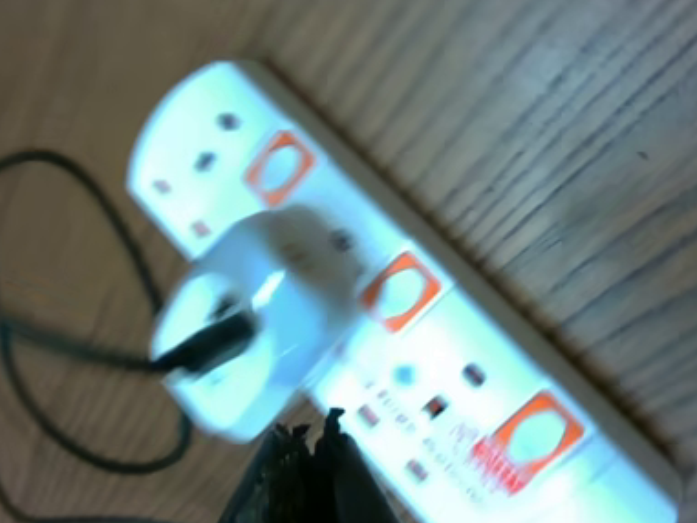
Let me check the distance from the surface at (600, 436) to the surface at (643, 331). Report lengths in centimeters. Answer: 3.1
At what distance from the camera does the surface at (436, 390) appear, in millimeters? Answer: 179
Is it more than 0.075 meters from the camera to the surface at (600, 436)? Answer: Yep
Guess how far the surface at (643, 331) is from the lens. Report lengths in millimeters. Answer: 170
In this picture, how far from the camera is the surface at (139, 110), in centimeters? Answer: 24.7
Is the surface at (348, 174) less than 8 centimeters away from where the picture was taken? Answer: Nope
